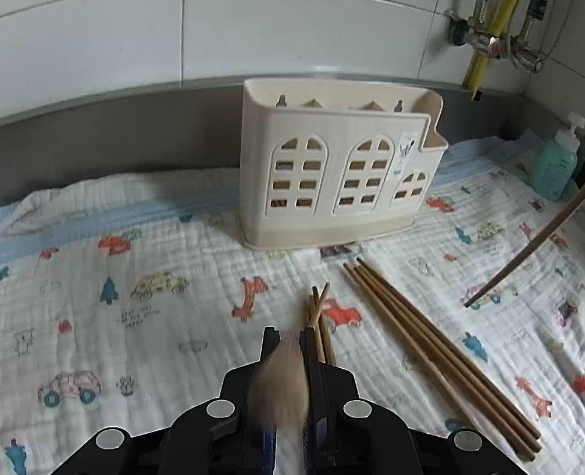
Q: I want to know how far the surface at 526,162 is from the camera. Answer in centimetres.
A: Close to 56.9 cm.
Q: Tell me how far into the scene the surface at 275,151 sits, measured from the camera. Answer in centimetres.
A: I'd estimate 26.6 cm.
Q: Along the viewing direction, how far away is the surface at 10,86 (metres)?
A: That's 0.252 m.
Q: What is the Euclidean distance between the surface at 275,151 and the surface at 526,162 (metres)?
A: My estimate is 0.556 m.
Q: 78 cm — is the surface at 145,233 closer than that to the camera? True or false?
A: true
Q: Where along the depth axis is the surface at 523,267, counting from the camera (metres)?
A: Somewhere near 0.365 m.
